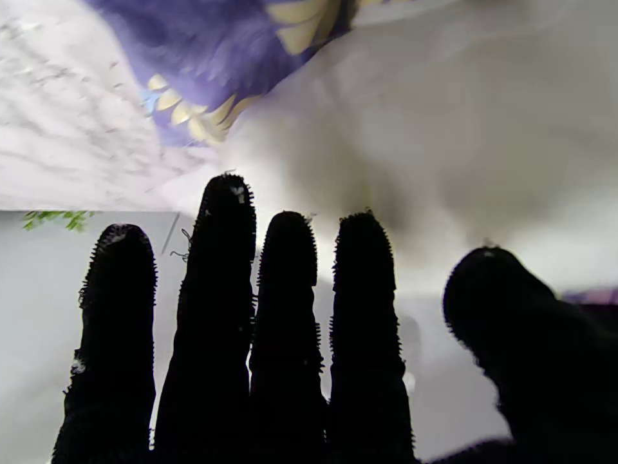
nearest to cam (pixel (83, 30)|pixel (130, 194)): pixel (83, 30)
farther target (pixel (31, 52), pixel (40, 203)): pixel (40, 203)
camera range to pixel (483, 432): 76.3 cm
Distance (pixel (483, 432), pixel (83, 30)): 92.0 cm
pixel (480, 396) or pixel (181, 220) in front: pixel (181, 220)
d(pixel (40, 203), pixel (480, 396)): 89.2 cm
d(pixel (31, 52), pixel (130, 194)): 28.0 cm
